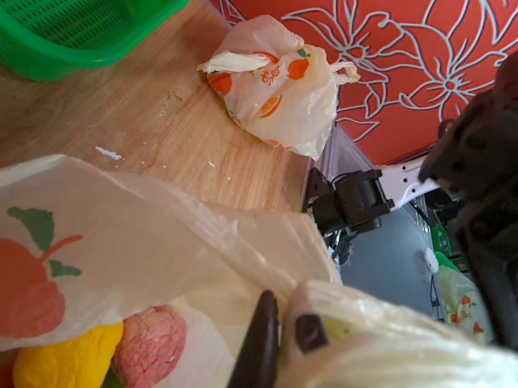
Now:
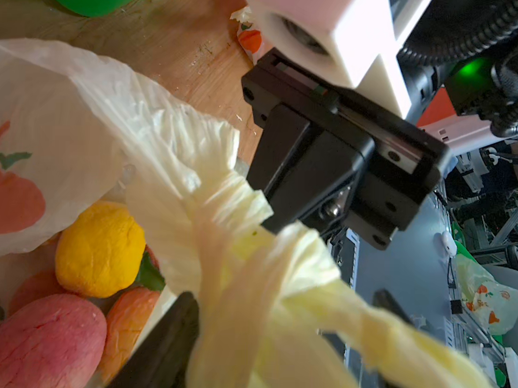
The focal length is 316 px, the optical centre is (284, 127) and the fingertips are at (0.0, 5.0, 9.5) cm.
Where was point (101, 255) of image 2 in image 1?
[67, 371]
